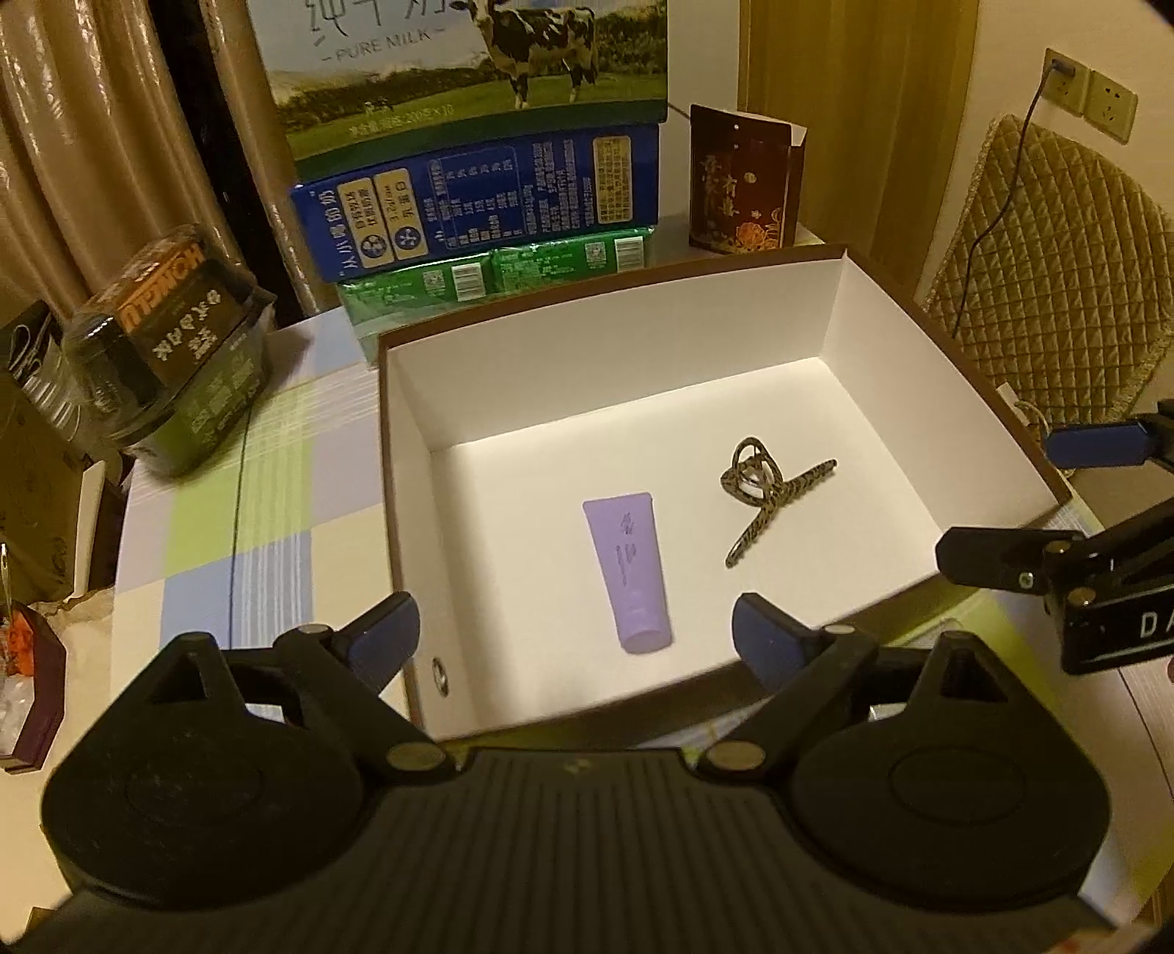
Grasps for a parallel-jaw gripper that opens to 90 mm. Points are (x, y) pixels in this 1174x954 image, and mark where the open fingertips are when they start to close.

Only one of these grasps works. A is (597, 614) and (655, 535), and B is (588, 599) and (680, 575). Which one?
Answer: B

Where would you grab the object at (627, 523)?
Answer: [[586, 586], [679, 563]]

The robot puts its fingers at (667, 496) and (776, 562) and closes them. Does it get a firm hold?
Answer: No

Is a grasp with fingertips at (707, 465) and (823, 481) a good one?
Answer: No

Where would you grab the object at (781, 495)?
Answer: [[733, 514], [789, 465]]

